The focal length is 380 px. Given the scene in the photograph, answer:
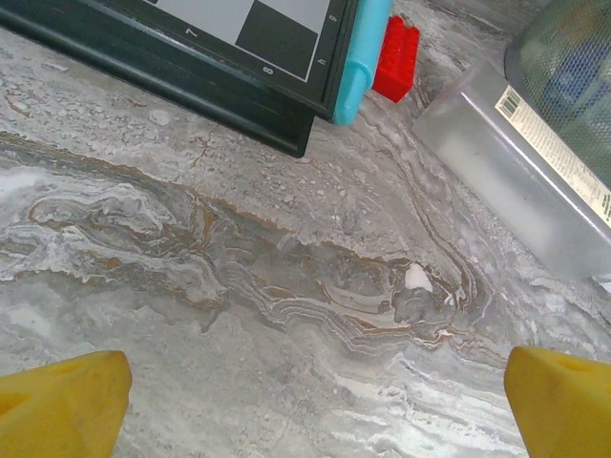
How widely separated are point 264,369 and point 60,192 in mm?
124

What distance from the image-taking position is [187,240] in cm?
18.5

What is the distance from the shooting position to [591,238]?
9.88 inches

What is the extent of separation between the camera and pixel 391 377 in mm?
205

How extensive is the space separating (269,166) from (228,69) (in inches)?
2.34

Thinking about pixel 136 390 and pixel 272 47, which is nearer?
pixel 136 390

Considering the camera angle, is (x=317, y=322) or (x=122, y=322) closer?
(x=122, y=322)

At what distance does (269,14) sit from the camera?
8.07 inches

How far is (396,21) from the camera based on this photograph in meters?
0.287

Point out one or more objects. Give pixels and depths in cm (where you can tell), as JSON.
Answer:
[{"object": "red block", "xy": [396, 57], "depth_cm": 27.6}, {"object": "checkerboard", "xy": [249, 29], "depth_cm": 19.5}, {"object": "cyan tube", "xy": [363, 57], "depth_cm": 24.3}, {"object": "labelled clear bottle", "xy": [516, 182]}]

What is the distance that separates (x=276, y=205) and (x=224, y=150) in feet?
0.140

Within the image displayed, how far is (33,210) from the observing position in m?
0.161

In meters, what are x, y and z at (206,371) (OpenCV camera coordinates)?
(-0.046, 0.064, 0.168)

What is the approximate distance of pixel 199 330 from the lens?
17.2cm

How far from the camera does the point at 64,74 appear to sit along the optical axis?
0.187 metres

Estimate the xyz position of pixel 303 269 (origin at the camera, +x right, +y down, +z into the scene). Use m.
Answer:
(-0.004, 0.022, 0.206)

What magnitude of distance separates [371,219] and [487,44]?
278 mm

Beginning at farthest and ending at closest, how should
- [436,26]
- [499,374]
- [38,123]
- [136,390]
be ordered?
1. [436,26]
2. [499,374]
3. [38,123]
4. [136,390]
